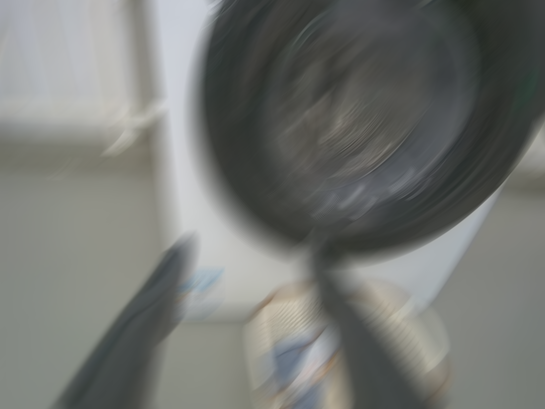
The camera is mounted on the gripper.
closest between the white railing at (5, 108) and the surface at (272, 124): The surface at (272, 124)
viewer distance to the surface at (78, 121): 1047 millimeters
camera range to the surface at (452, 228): 553 millimeters
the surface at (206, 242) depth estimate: 486 millimeters
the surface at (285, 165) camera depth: 445 millimeters
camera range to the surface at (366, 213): 476 millimeters
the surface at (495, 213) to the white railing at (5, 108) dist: 1914 millimeters
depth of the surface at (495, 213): 1153 millimeters
